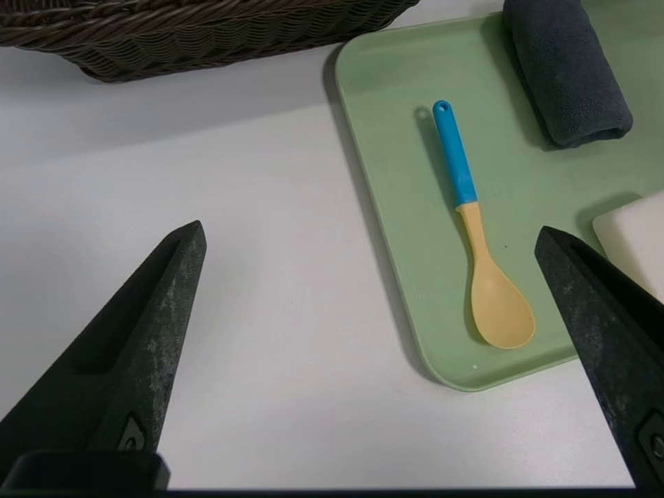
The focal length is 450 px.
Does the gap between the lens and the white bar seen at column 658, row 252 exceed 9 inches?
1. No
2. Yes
2.

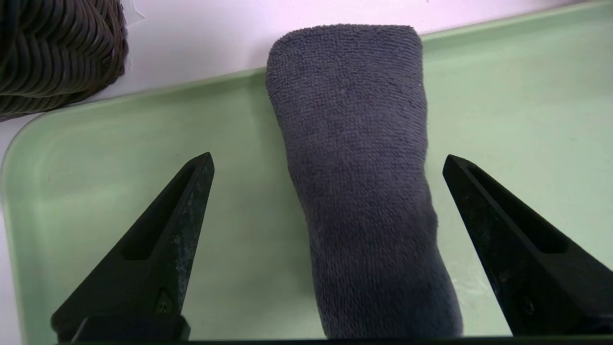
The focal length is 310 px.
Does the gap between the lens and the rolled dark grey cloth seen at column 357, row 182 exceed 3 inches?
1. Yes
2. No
1.

